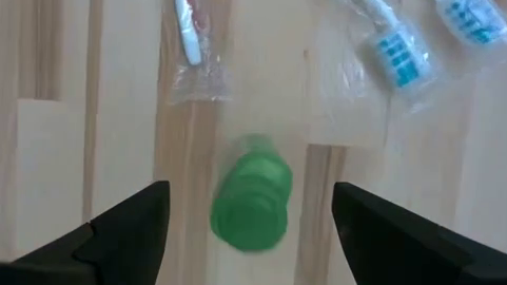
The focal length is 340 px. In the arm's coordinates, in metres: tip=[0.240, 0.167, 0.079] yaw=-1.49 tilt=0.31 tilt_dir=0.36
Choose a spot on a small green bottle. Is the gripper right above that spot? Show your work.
Small green bottle: pixel (248, 215)
Spot straight below the gripper: (252, 194)
Error right in the image ≈ -0.002 m
Error up in the image ≈ -0.007 m
Image right, in the arm's axes = (cos(yaw), sin(yaw)) = (cos(-1.49), sin(-1.49)) = (0.081, -0.997)
Image up, in the arm's axes = (-sin(yaw), cos(yaw)) = (0.997, 0.081)
Move = error right · image right + error up · image up = -0.002 · (0.081, -0.997) + (-0.007) · (0.997, 0.081) = (-0.007, 0.001) m
New position = tip + move = (0.240, 0.167) + (-0.007, 0.001) = (0.233, 0.168) m
Length of the move = √((-0.007)² + 0.001²) = 0.007 m
Lined up (within 0.02 m)? 0.007 < 0.02, so yes
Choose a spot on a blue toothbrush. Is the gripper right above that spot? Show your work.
Blue toothbrush: pixel (401, 49)
Spot straight below the gripper: (252, 194)
Error right in the image ≈ 0.078 m
Error up in the image ≈ 0.061 m
Image right, in the arm's axes = (cos(yaw), sin(yaw)) = (cos(-1.49), sin(-1.49)) = (0.081, -0.997)
Image up, in the arm's axes = (-sin(yaw), cos(yaw)) = (0.997, 0.081)
Move = error right · image right + error up · image up = 0.078 · (0.081, -0.997) + 0.061 · (0.997, 0.081) = (0.067, -0.073) m
New position = tip + move = (0.240, 0.167) + (0.067, -0.073) = (0.307, 0.094) m
Length of the move = √(0.067² + (-0.073)²) = 0.099 m
Lined up (within 0.02 m)? 0.099 ≥ 0.02, so no
